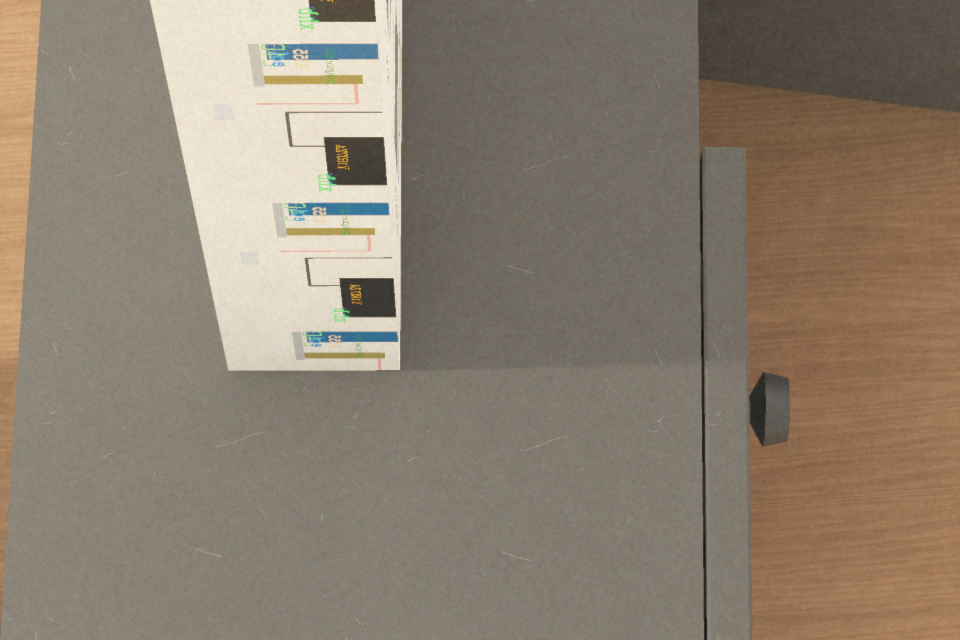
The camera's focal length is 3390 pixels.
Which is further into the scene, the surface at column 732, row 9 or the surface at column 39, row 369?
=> The surface at column 732, row 9.
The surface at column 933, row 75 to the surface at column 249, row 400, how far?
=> I'd say 49 cm.
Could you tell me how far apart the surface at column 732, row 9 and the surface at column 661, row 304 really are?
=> Roughly 37 cm in a straight line.
